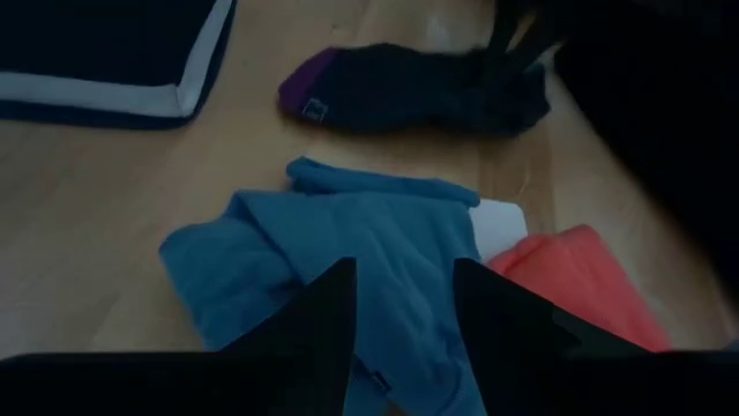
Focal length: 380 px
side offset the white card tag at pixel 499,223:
right: 5.1 cm
